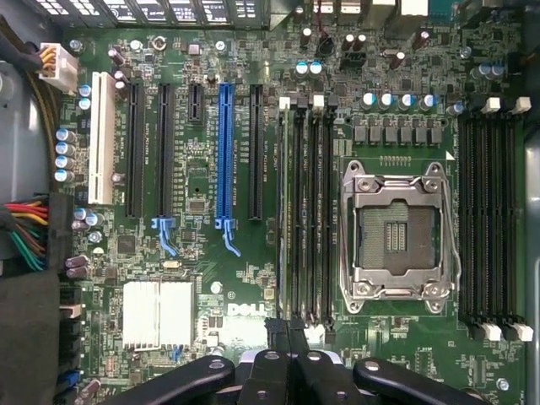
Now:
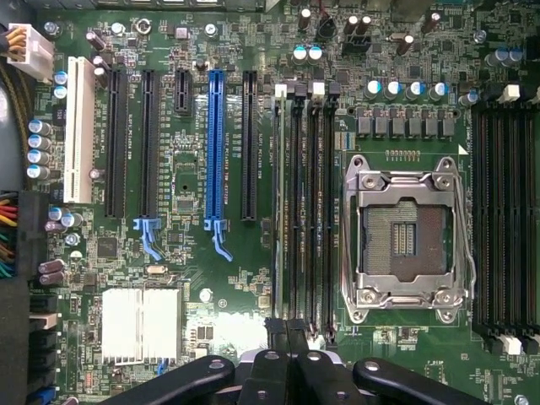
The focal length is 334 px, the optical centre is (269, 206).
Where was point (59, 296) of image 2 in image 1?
[83, 288]
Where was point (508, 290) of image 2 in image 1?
[490, 283]
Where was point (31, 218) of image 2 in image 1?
[60, 217]
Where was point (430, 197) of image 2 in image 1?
[420, 199]
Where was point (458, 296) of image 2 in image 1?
[445, 288]
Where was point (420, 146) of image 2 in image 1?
[411, 152]
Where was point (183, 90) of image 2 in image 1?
[196, 102]
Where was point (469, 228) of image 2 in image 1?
[455, 227]
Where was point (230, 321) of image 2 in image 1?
[238, 311]
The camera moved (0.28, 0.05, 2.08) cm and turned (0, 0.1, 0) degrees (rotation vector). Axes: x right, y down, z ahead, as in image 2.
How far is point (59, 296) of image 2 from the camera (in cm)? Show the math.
In image 1: (83, 288)
Lens distortion: small
Without the rotation = (83, 288) rotated by (0, -0.1, 0) degrees = (82, 288)
Disparity in x = 82 - 59 = 23 px
Pixels from centre = 82 - 269 = -187 px
Depth = (focal length · move right - pixels from centre · move ahead) / disparity = (334 · 0.28 - (-187) · 2.08) / 23 = (93.52 - (-388.96)) / 23 = 482.48 / 23 = 21.0 cm
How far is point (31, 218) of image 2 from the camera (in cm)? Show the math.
In image 1: (60, 217)
Lens distortion: small
Without the rotation = (60, 217) rotated by (0, -0.1, 0) degrees = (59, 217)
Disparity in x = 59 - 31 = 28 px
Pixels from centre = 59 - 269 = -210 px
Depth = (focal length · move right - pixels from centre · move ahead) / disparity = (334 · 0.28 - (-210) · 2.08) / 28 = (93.52 - (-436.8)) / 28 = 530.32 / 28 = 18.9 cm
